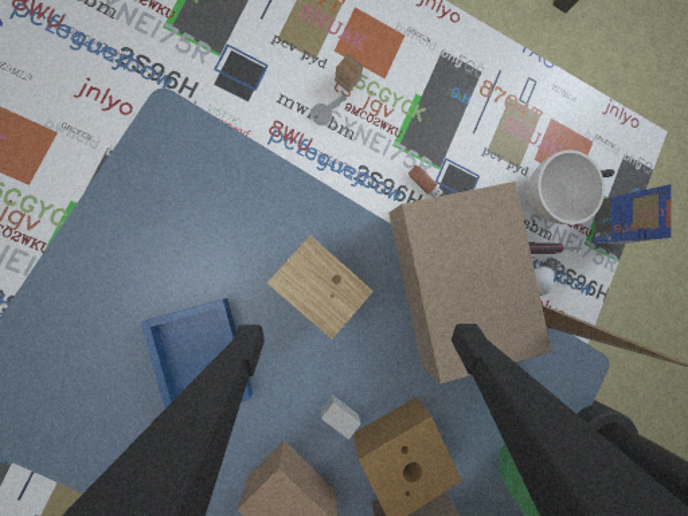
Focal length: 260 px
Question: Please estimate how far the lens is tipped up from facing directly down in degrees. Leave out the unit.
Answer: 7

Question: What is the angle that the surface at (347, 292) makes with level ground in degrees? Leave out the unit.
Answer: 0

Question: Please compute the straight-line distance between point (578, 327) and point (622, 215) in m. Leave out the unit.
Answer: 0.176

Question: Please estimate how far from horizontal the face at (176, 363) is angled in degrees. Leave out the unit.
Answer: 1

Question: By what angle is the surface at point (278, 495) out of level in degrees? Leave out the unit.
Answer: 0

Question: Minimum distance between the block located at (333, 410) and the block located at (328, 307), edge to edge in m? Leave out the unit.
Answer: 0.090

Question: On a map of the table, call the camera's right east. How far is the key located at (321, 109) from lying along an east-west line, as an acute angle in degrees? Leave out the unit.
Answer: 29

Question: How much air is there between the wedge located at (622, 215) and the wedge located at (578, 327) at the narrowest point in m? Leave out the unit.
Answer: 0.110

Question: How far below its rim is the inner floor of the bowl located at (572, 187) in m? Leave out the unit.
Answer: 0.033

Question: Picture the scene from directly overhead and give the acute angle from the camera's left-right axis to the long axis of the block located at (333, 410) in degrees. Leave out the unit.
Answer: 39

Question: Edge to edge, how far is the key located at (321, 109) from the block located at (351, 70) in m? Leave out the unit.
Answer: 0.006

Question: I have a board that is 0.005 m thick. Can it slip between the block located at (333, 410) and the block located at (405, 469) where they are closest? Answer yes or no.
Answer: Yes

